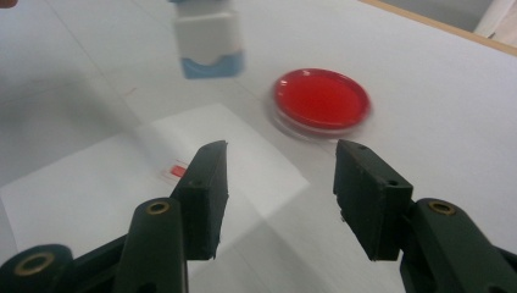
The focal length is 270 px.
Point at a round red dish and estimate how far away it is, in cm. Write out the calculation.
Position in the image: (322, 97)
Endpoints: (273, 89), (368, 111)
Size in the image = √((368 - 273)² + (111 - 89)²) = 98 px
Physical size ≈ 7.3 cm
Distance = focal length · physical size / size in the image = 270 · 7.3 / 98 = 20.1 cm
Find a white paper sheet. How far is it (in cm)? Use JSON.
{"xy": [92, 195], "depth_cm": 14.7}
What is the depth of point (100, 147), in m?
0.171
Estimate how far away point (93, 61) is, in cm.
25.3
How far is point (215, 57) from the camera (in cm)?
10.8
